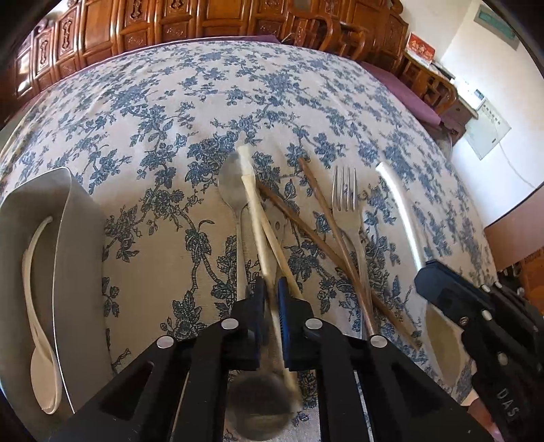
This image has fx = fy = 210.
From the camera, how far is the light bamboo chopstick @ (256, 221)?

14.3 cm

Tell me whether the surface at (94, 236) is closer to the camera than the metal fork @ (346, 210). Write 1 for yes and 0 for no.

1

Give me the depth of the metal spoon @ (261, 411).

9.7 cm

What depth does the camera see the surface at (255, 176) at?

16.2 cm

Guess how far the surface at (319, 292) is from the lens.

14.0 cm

